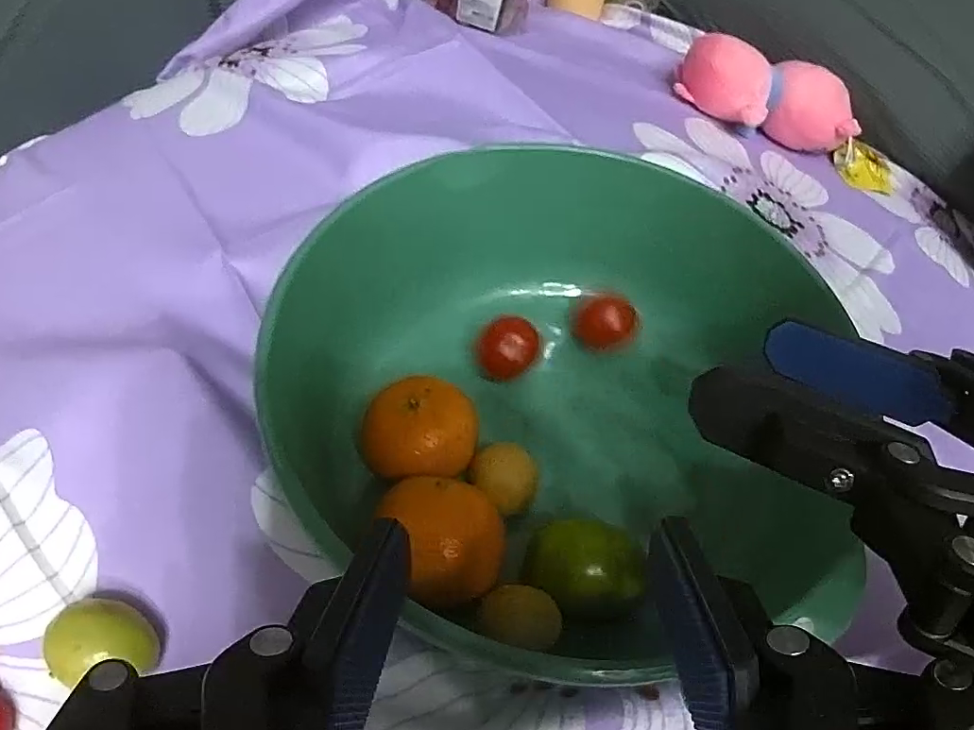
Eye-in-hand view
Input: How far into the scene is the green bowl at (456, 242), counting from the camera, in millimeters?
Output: Around 241 mm.
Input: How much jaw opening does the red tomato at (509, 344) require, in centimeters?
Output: It's about 2.8 cm across.
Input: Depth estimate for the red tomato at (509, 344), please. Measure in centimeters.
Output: Roughly 23.9 cm from the viewpoint.
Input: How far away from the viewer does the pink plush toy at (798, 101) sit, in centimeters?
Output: 45.0 cm, roughly.
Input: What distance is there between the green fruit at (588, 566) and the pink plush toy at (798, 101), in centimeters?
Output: It comes to 47.3 cm.
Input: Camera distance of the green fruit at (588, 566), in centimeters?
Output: I'd estimate 17.6 cm.
